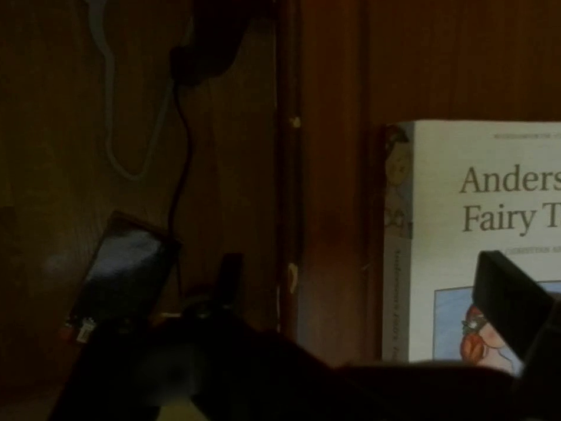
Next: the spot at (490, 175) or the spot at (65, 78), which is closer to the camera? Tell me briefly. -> Looks like the spot at (490, 175).
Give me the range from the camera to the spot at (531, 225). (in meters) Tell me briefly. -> I'd estimate 0.194 m.
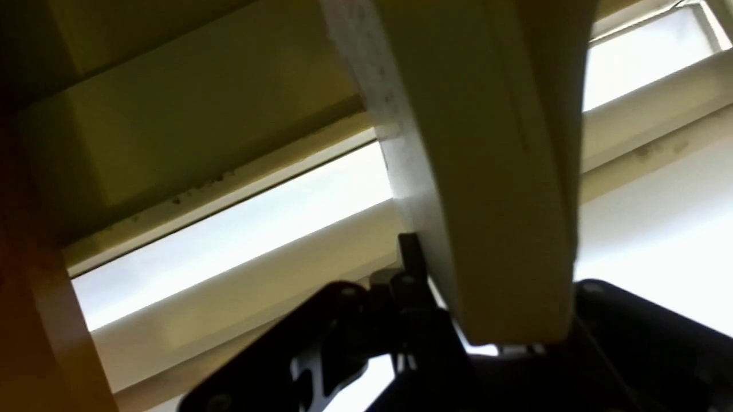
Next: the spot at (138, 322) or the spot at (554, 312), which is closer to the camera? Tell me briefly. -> Looks like the spot at (554, 312).
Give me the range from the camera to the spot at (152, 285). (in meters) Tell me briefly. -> I'd estimate 0.363 m.
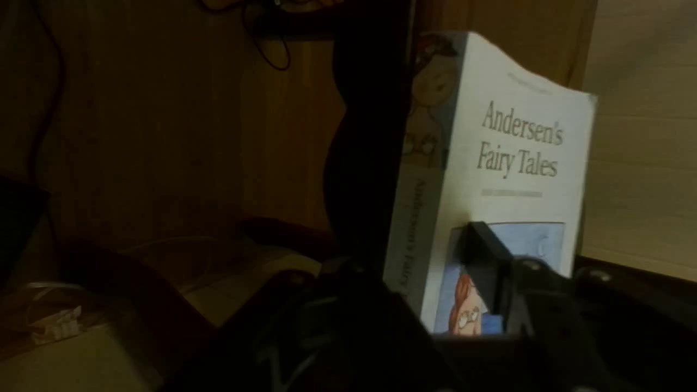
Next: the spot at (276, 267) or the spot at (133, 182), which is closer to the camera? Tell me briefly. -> Looks like the spot at (133, 182).
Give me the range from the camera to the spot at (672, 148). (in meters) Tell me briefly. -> I'd estimate 0.661 m.
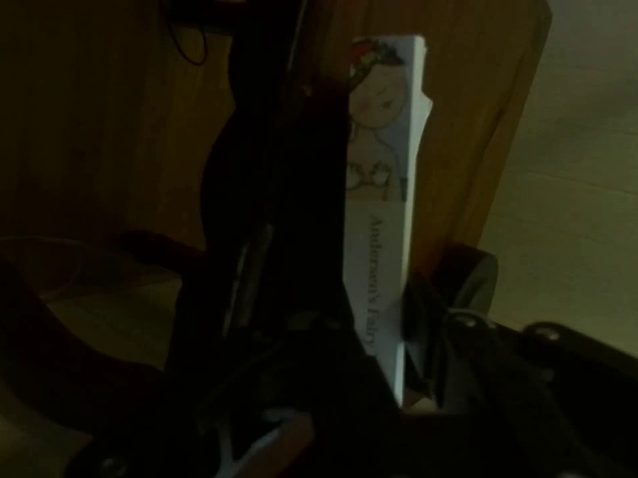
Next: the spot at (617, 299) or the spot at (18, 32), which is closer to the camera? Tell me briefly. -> Looks like the spot at (18, 32).
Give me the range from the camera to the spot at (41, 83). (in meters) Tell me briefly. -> I'd estimate 0.604 m.
